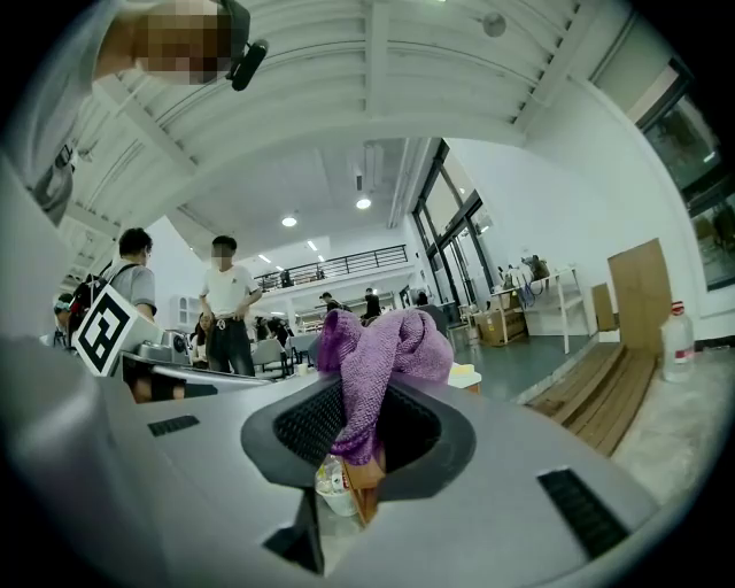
i need the depth for pixel x=371, y=264 6.9 metres.
Let me know the depth of pixel x=461, y=237. 4.2 metres.
what depth is pixel x=503, y=223 at 2.3 metres.
